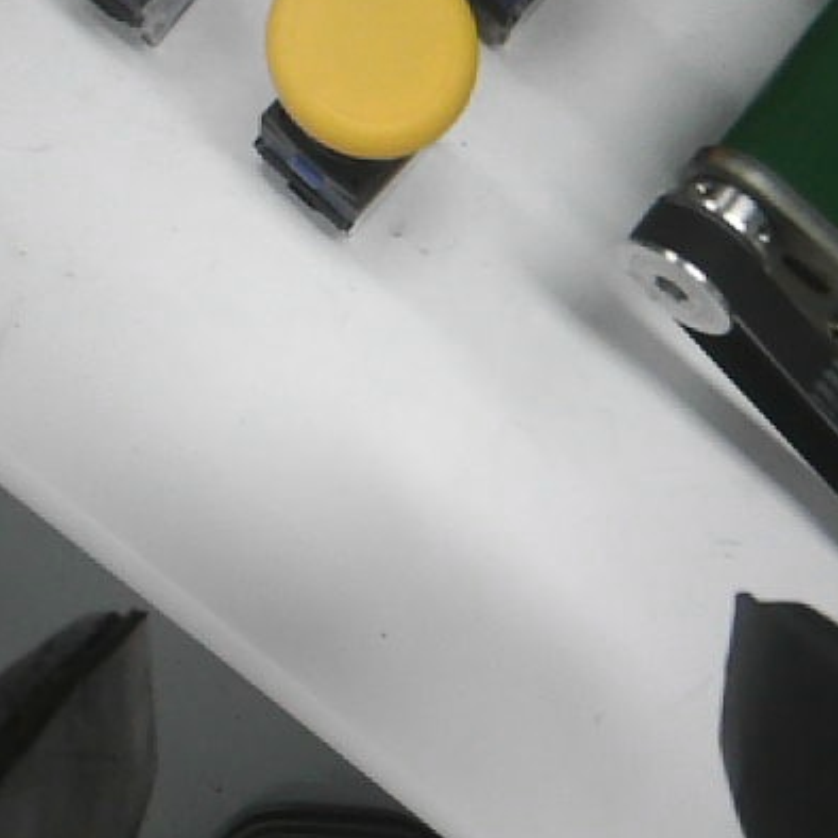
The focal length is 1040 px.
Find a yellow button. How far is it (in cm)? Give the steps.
Location: (373, 49)
Edges: (269, 64), (477, 64)
Span in the image = 477 - 269 = 208 px
True span: about 3.7 cm
Distance from the camera = focal length * true span / span in the image = 1040 * 3.7 / 208 = 18.5 cm
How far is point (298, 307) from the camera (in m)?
0.256
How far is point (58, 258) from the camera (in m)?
0.247
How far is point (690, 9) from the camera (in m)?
0.271
